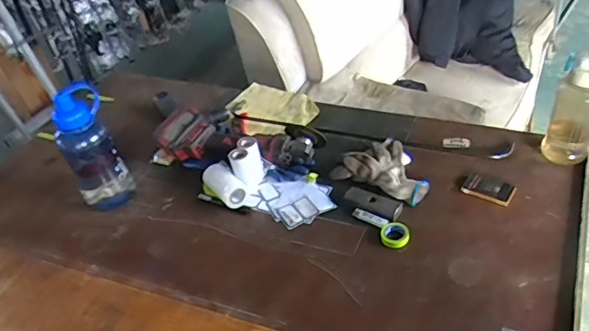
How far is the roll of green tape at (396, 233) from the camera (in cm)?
100.1
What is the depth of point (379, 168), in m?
1.095
